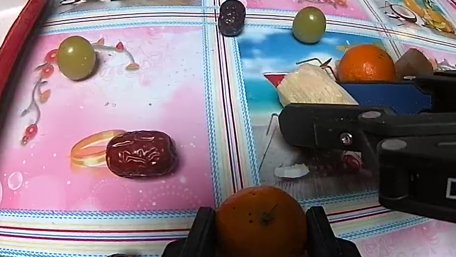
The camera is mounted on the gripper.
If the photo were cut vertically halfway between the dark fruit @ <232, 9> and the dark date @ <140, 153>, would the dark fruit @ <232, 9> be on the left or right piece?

right

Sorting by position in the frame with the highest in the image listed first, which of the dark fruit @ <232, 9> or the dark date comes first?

the dark fruit

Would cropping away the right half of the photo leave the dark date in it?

yes

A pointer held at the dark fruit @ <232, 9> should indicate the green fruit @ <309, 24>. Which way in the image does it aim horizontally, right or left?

right

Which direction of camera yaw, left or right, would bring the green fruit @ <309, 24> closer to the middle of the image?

right

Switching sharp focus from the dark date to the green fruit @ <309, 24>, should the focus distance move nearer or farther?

farther

